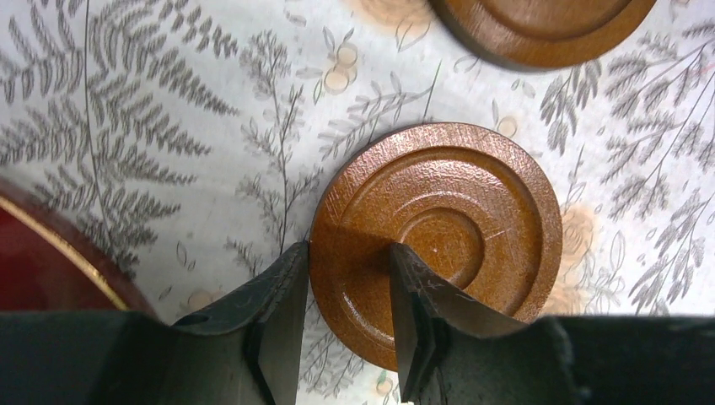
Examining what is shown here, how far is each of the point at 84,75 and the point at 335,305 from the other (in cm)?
12.5

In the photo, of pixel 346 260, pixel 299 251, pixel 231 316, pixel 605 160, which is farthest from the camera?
pixel 605 160

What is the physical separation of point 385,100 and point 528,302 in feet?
0.350

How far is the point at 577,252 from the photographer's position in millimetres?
178

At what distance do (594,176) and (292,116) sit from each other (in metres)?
0.143

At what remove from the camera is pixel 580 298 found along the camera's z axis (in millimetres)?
184

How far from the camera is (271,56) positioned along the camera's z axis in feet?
0.444

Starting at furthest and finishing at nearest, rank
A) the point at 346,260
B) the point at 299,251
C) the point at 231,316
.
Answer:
the point at 346,260
the point at 299,251
the point at 231,316

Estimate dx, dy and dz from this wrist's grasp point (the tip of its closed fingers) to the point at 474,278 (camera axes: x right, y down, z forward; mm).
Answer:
(51, 12, 6)

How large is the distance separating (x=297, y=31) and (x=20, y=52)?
9.3 centimetres

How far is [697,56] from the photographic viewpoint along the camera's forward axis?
0.169 meters

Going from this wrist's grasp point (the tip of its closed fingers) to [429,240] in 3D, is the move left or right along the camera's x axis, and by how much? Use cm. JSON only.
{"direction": "right", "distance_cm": 3.1}

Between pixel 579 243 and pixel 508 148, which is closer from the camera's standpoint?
pixel 508 148

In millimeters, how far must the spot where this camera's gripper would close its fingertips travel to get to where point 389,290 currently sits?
23

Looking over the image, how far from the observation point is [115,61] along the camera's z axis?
0.414ft

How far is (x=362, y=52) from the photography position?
141 millimetres

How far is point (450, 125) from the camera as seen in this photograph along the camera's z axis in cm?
13.8

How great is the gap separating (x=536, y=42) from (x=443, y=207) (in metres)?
0.075

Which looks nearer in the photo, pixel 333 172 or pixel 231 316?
pixel 231 316

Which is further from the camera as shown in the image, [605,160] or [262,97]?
[605,160]

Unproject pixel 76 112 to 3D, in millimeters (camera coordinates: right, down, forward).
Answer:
(-100, -33, 127)

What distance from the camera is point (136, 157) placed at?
13.3cm

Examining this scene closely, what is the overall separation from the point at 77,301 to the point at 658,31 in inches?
10.58

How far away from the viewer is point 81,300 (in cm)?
13.4

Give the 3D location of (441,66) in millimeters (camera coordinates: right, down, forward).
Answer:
(34, -57, 148)

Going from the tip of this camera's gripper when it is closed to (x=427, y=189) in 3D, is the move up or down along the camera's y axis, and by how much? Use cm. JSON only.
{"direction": "up", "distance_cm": 2.5}

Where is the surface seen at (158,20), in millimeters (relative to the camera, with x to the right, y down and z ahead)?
(-71, -65, 126)
